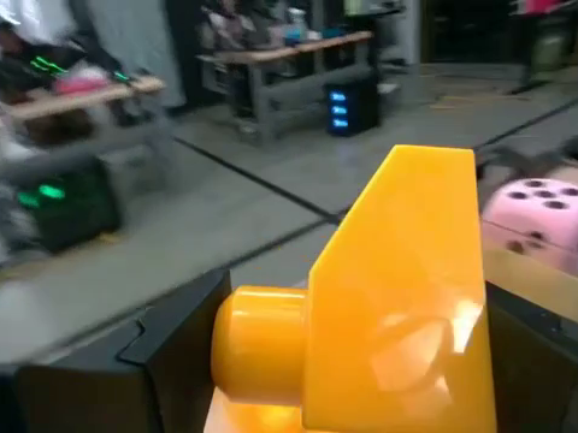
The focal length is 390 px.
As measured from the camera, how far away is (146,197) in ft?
10.14

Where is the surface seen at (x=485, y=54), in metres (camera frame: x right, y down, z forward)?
(2.413, -1.984, 4.678)

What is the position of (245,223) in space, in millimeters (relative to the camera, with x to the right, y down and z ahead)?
(-272, 42, 2441)

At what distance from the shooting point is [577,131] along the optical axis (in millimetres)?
2802

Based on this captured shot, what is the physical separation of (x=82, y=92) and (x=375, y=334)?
2972 mm

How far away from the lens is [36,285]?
7.215 feet

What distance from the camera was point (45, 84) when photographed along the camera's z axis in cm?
256.0

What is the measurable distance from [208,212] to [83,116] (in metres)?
1.29

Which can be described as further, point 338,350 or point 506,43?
point 506,43

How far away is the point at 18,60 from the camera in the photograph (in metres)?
2.50

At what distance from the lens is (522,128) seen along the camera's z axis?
302.8 centimetres

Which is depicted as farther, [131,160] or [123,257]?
[131,160]

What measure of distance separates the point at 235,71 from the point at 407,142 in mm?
1628

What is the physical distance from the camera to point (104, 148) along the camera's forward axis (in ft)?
8.54

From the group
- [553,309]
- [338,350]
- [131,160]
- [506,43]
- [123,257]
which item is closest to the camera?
[338,350]

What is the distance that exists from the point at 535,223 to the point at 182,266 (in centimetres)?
197.5

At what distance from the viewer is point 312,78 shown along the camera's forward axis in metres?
3.44

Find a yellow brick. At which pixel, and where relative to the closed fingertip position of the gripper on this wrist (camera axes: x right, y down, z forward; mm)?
[390, 307], offset (5, -3, -35)
